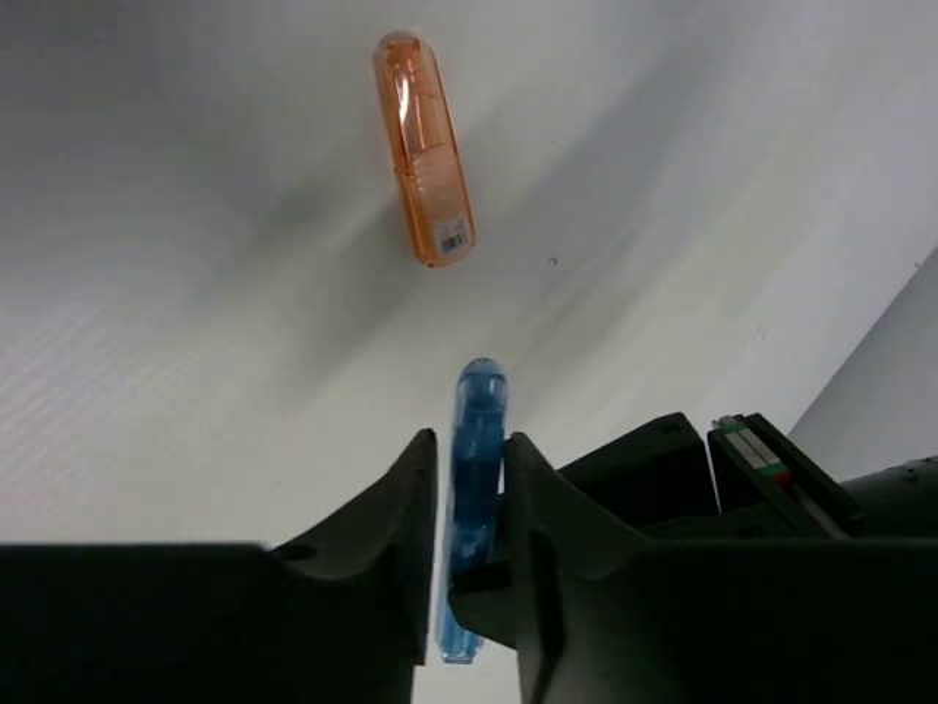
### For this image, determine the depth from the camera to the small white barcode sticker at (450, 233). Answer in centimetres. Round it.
23 centimetres

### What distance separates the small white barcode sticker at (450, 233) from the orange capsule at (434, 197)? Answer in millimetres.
17 millimetres

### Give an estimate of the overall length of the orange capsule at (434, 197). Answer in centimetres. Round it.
9 centimetres

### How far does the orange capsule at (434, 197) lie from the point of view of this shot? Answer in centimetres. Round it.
22 centimetres

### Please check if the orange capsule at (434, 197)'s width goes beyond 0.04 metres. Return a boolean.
false

